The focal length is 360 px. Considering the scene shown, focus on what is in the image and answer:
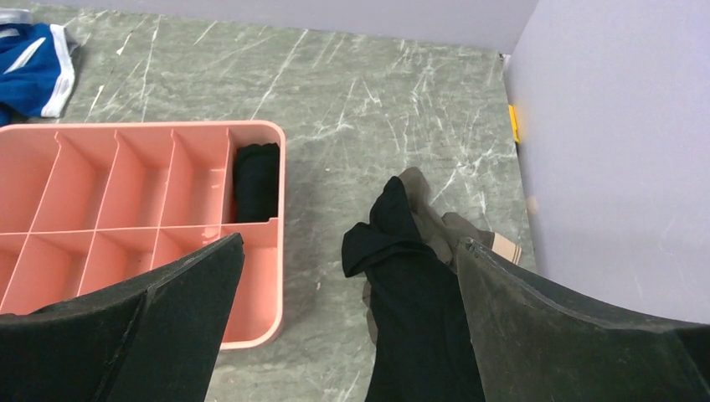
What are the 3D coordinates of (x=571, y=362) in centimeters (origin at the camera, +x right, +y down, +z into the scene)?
(3.9, 3.0, 6.7)

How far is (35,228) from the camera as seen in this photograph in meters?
0.348

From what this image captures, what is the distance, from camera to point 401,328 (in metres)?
0.346

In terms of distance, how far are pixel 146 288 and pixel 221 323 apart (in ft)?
0.140

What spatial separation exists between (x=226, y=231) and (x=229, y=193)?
0.046 metres

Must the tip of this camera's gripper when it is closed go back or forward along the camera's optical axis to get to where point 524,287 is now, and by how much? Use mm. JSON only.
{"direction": "back", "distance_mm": 60}

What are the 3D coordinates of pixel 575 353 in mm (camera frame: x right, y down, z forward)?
(39, 28, 66)

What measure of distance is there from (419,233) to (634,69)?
0.857 feet

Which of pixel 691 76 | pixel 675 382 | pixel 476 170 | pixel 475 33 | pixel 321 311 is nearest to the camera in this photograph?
pixel 675 382

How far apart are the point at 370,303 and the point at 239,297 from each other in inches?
5.64

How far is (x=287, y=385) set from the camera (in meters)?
0.361

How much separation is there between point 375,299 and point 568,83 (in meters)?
0.345

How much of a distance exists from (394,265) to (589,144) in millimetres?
247

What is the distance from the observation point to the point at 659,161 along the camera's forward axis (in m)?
0.296

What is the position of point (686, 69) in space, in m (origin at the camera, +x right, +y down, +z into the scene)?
(0.252, -0.100, 0.279)

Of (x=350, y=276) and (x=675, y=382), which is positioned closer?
(x=675, y=382)

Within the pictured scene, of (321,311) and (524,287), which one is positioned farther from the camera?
(321,311)

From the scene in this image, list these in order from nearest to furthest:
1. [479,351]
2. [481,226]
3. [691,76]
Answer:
[479,351] → [691,76] → [481,226]

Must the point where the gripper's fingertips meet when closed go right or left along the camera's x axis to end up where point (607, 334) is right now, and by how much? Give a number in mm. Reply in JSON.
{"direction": "right", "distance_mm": 45}

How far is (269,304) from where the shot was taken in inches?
15.52

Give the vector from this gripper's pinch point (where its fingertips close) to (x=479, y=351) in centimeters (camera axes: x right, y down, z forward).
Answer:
(4.5, 3.2, -2.9)

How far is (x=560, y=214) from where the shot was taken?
43.1 centimetres

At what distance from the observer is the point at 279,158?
41.5 centimetres

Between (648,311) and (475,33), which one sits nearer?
(648,311)

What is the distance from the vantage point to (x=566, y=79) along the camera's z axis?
44.2cm

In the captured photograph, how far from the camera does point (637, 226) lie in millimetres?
314

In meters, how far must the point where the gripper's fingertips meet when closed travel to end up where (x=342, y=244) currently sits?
0.280
